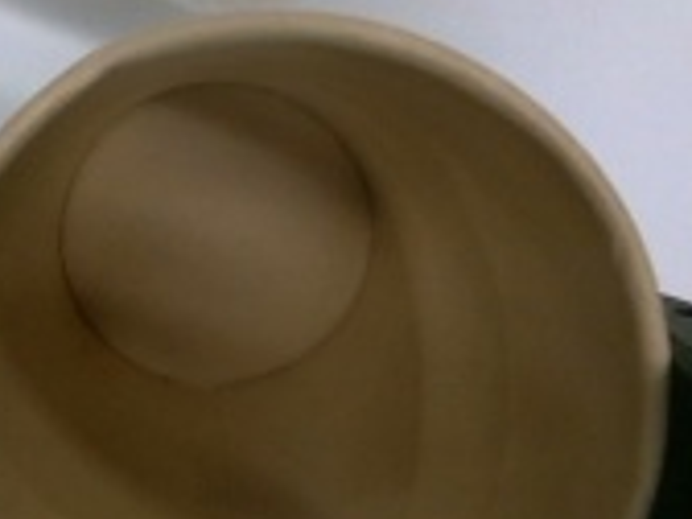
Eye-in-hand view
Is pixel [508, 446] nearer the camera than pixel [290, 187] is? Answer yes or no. Yes
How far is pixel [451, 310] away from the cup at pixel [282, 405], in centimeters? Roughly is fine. 4
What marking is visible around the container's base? A thin dark circular line
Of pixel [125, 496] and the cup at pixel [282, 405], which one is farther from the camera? cup at pixel [282, 405]
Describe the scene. The camera looks down into an empty, round brown container that looks like a paper cup, with its circular base visible inside. Behind it is a pale, whitish surface, and a dark object shows at the right edge. The image is rather blurry.
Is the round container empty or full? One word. Empty
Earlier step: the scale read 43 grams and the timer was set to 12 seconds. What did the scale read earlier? The scale read 43 grams.
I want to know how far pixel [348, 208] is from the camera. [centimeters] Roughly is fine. 14
